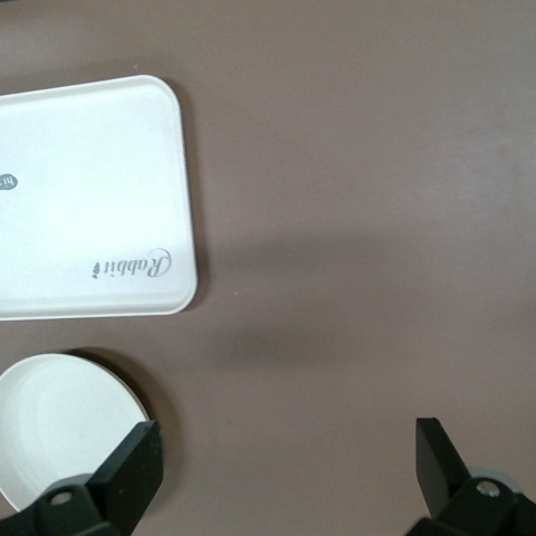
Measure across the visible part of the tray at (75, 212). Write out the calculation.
Real span: about 22.4 cm
Opposite edges: (69, 86), (78, 316)
Span in the image = sqrt((78 - 69)^2 + (316 - 86)^2) = 230 px
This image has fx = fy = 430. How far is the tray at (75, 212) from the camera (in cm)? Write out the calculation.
Distance from the camera = focal length * real span / span in the image = 430 * 22.4 / 230 = 41.9 cm
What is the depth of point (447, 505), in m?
0.100
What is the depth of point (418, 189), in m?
0.368
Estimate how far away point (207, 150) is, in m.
0.397
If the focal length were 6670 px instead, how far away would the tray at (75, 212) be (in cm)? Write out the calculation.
Distance from the camera = focal length * real span / span in the image = 6670 * 22.4 / 230 = 649.6 cm
